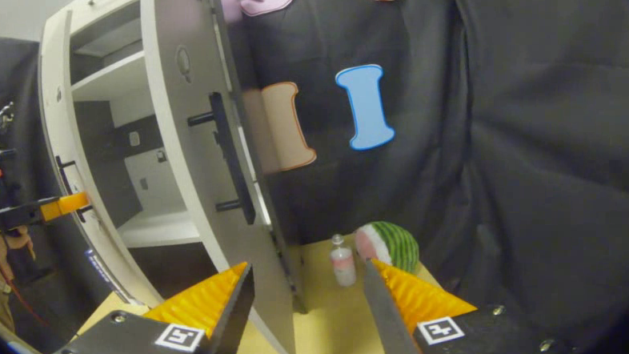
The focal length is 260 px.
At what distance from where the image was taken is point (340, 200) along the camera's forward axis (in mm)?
734

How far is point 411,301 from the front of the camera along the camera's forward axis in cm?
9.4

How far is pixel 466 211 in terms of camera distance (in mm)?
667

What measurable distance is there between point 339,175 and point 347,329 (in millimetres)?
452

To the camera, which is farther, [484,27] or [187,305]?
[484,27]

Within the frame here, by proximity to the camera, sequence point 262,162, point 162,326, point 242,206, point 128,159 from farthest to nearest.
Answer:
point 128,159, point 262,162, point 242,206, point 162,326

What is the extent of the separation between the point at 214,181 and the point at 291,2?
60.3 centimetres

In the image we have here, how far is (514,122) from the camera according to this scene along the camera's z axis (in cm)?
42.4

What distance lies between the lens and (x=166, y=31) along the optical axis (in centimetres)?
16.3

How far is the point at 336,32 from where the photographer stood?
55.3 cm

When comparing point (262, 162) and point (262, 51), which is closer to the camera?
point (262, 162)

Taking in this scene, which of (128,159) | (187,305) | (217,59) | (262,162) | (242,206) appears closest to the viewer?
(187,305)

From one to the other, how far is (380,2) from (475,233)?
31.23 inches

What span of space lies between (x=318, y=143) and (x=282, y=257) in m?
0.345

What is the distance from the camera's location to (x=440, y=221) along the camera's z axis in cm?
74.2

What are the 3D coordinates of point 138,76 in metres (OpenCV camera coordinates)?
(-0.386, -0.244, 0.418)

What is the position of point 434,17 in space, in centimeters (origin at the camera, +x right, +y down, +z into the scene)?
(32.8, -47.2, 49.3)

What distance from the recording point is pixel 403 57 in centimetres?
56.4

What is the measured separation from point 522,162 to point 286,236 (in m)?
0.547

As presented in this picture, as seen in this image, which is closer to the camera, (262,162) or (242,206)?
(242,206)

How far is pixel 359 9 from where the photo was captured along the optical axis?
1.708 ft

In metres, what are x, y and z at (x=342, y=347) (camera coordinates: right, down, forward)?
(0.061, 0.406, 0.415)

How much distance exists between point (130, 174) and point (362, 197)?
2.225 ft
